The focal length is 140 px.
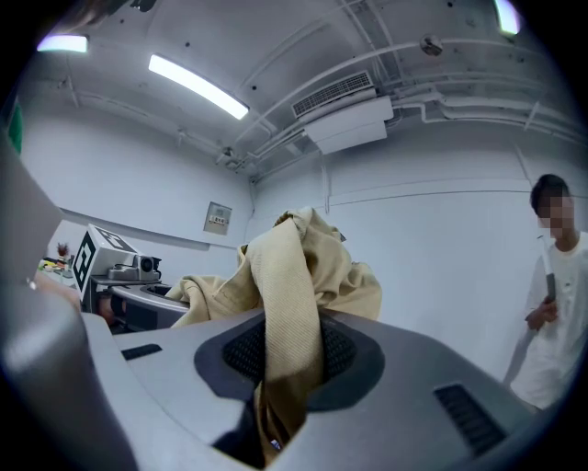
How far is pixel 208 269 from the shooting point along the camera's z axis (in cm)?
228.1

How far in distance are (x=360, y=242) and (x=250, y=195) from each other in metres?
2.405

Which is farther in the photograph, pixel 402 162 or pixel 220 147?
pixel 220 147

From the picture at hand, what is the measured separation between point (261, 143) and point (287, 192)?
0.977 metres

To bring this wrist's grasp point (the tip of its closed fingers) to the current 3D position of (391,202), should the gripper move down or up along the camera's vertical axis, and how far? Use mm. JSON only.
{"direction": "up", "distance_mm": 437}

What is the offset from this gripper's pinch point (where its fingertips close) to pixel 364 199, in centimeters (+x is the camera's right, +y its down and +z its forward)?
(84.1, -51.5, 138.7)

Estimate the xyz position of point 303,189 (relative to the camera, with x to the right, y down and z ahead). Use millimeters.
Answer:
(161, -759, 2098)

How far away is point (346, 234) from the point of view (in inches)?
61.30

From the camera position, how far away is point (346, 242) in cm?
153.7

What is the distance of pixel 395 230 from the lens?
122.7 cm

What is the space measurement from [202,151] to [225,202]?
1.081 metres

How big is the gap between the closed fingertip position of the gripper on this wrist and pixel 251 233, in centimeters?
274.4

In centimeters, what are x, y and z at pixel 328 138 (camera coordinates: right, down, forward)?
(43.0, -122.4, 145.5)

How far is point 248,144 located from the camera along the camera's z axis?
2.114m

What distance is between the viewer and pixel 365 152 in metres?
1.565

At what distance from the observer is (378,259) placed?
1.290m

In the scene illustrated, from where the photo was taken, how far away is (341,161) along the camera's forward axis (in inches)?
69.99

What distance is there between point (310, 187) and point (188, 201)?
6.653 ft

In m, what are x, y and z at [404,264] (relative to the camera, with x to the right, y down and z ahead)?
(1.074, 0.251, 1.115)

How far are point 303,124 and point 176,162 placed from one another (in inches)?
83.04

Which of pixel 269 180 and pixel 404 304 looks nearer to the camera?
pixel 404 304

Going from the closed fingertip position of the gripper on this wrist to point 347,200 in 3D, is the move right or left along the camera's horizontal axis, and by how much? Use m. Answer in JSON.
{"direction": "right", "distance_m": 0.684}

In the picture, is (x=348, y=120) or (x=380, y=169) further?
(x=380, y=169)

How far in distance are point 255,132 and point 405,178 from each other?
221.0 centimetres

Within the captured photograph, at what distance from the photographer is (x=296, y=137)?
176.6 cm

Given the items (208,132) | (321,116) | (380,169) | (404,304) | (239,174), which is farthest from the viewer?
(239,174)

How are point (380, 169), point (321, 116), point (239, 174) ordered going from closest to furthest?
point (321, 116) → point (380, 169) → point (239, 174)
